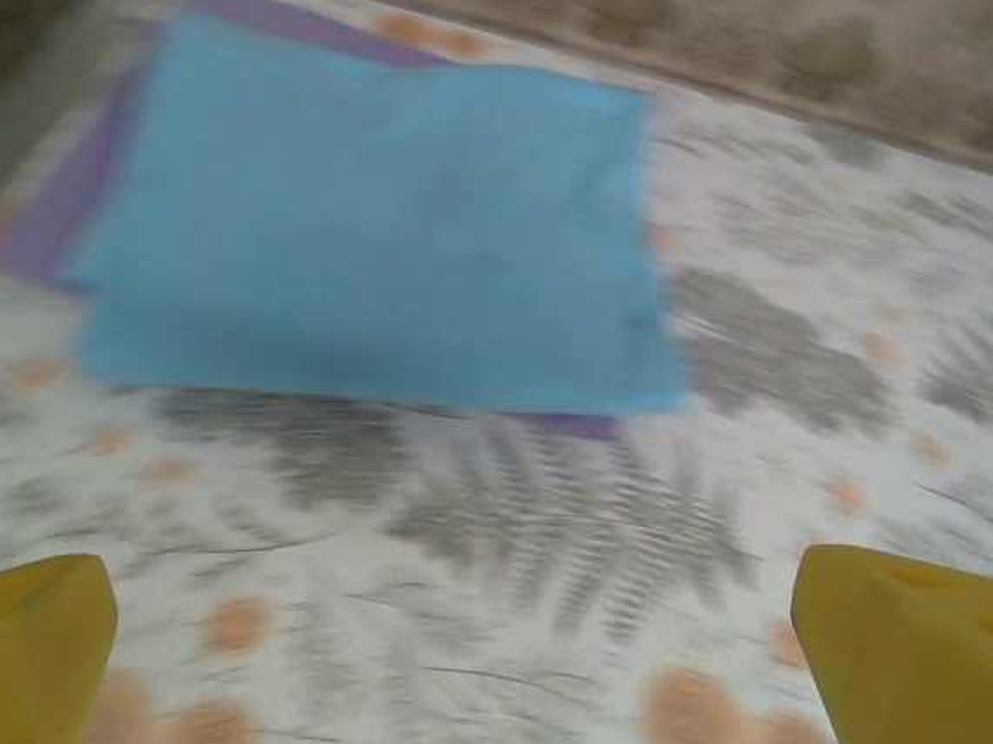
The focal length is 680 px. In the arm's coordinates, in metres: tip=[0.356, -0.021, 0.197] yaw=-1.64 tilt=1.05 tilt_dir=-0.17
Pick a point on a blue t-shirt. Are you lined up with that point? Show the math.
Blue t-shirt: at (380, 235)
Going straight down, the gripper lands at: (364, 706)
Error right in the picture ≈ -0.006 m (measured in the arm's xy plane; from this camera angle, the point appears right of the landing spot)
Error up in the picture ≈ 0.179 m
Picture right, in the arm's axes = (cos(yaw), sin(yaw)) = (cos(-1.64), sin(-1.64)) = (-0.069, -0.998)
Picture up, in the arm's axes = (-sin(yaw), cos(yaw)) = (0.998, -0.069)
Move = error right × picture right + error up × picture up = -0.006 × (-0.069, -0.998) + 0.179 × (0.998, -0.069) = (0.179, -0.006) m
Target = tip + move = (0.356, -0.021) + (0.179, -0.006) = (0.535, -0.027) m
Length of the move = √(0.179² + (-0.006)²) = 0.179 m
Lined up (within 0.02 m)? 0.179 ≥ 0.02, so no
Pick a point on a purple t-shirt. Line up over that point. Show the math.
Purple t-shirt: at (62, 205)
Going straight down, the gripper lands at: (364, 706)
Error right in the picture ≈ -0.151 m
Error up in the picture ≈ 0.196 m
Picture right, in the arm's axes = (cos(yaw), sin(yaw)) = (cos(-1.64), sin(-1.64)) = (-0.069, -0.998)
Picture up, in the arm's axes = (-sin(yaw), cos(yaw)) = (0.998, -0.069)
Move = error right × picture right + error up × picture up = -0.151 × (-0.069, -0.998) + 0.196 × (0.998, -0.069) = (0.206, 0.137) m
Target = tip + move = (0.356, -0.021) + (0.206, 0.137) = (0.562, 0.116) m
Length of the move = √(0.206² + 0.137²) = 0.247 m
Lined up before moving (within 0.02 m)? 0.247 ≥ 0.02, so no
